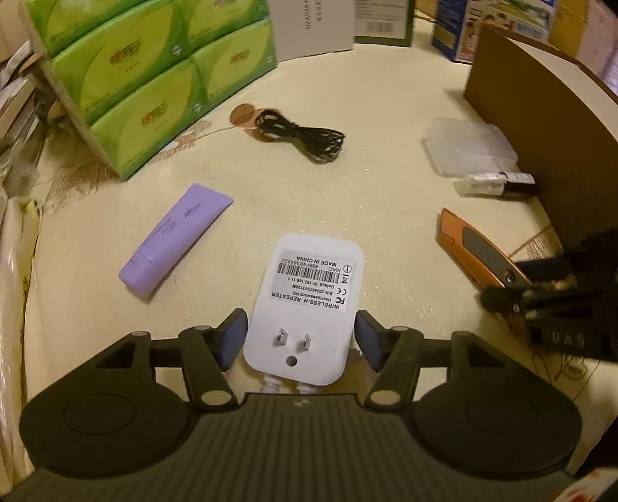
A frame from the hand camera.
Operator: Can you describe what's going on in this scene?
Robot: A black gripper is reaching toward a white plug-in device with a printed label on a cream-coloured surface. Around it lie a purple tube, a coiled black cable and an orange-and-black tool, which is next to a second black gripper on the right. Green packs and several boxes line the back.
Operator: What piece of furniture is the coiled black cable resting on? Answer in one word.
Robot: Table
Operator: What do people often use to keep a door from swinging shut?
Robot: A doorstop
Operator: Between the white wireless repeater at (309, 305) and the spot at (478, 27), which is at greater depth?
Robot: The spot at (478, 27)
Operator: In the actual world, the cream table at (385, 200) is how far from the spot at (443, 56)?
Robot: 15.2 in
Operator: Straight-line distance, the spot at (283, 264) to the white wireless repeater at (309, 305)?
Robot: 1.2 in
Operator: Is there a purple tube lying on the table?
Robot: Yes, a purple tube is lying on the table.
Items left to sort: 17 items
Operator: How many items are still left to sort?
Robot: There are 17 items left to sort.
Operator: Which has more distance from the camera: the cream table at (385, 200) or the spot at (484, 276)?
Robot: The cream table at (385, 200)
